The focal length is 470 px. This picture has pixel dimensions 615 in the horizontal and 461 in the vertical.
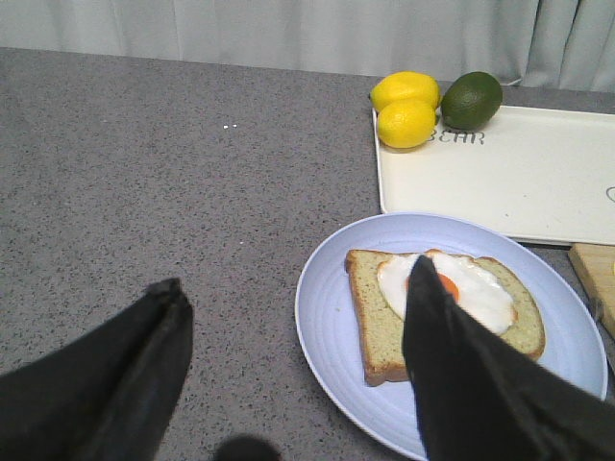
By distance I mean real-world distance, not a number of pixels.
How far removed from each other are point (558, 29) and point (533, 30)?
33mm

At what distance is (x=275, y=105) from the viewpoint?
0.64 metres

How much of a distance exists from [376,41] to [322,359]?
515 mm

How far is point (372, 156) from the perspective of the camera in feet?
1.84

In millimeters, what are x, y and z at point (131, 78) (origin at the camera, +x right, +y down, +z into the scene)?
(-253, -187, 677)

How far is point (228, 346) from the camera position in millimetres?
357

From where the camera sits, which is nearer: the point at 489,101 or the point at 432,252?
the point at 432,252

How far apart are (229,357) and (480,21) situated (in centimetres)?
58.3

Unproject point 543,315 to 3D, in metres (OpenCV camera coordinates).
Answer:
(0.189, 0.086, 0.382)

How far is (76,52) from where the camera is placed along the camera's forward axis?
0.73 meters

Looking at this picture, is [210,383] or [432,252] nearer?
[210,383]

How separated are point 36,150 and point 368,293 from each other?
1.342 feet

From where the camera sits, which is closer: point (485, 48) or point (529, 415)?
point (529, 415)

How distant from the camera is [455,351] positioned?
0.09 metres

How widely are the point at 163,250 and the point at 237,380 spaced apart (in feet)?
0.49

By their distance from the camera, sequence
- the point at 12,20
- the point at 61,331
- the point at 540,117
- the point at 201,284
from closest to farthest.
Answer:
the point at 61,331
the point at 201,284
the point at 540,117
the point at 12,20

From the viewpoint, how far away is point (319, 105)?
650mm

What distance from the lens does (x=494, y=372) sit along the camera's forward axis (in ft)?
0.25

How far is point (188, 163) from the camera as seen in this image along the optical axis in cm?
53.0

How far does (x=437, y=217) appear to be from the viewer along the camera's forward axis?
0.44 meters

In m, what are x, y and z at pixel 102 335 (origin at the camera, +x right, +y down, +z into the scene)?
(-0.035, 0.022, 0.081)

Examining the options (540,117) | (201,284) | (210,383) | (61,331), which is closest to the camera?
(210,383)

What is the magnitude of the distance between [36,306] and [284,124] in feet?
1.15
